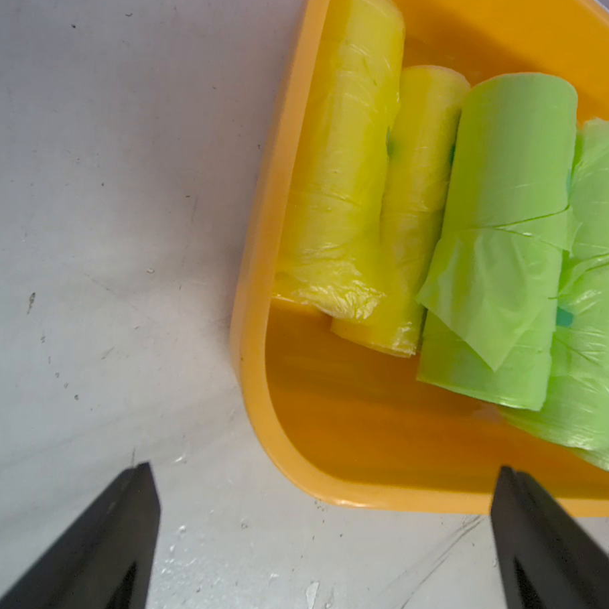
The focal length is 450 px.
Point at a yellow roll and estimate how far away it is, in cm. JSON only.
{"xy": [422, 140], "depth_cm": 21.2}
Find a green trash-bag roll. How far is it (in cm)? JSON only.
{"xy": [489, 291], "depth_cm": 16.7}
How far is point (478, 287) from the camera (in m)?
0.17
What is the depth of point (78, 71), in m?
0.19
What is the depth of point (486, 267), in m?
0.17
